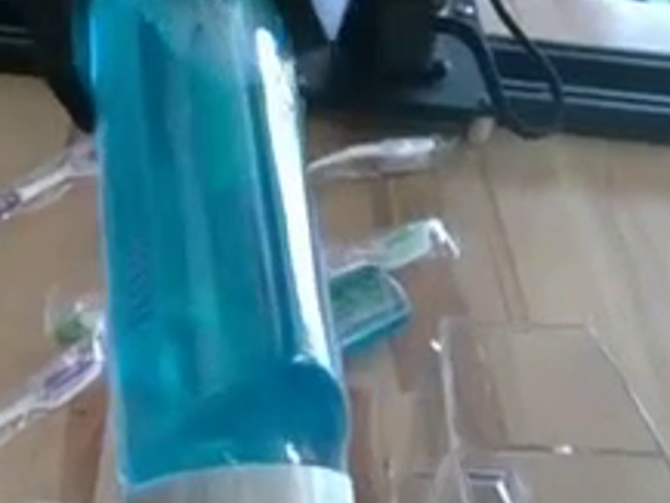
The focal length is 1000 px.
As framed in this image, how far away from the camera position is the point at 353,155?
552mm

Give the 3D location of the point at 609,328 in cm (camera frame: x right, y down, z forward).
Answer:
(12.3, 3.7, 48.9)

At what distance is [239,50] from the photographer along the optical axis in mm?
106

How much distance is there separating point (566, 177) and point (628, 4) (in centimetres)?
21.5

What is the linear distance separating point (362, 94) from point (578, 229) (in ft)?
0.446

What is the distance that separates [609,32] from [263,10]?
0.628m

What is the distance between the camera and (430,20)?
0.585 m

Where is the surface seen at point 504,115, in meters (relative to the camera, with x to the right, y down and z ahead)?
(0.091, -0.074, 0.602)

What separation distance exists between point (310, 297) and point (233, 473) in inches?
0.70

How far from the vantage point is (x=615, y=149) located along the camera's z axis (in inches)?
24.17

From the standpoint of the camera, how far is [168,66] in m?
0.104

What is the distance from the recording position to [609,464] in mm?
420

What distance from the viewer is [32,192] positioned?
48.4 centimetres

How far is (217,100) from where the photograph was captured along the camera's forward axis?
0.101 meters

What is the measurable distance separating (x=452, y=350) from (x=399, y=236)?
0.075m

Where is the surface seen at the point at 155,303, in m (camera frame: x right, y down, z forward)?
(-0.016, 0.005, 0.087)

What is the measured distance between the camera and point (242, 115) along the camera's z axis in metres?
0.101
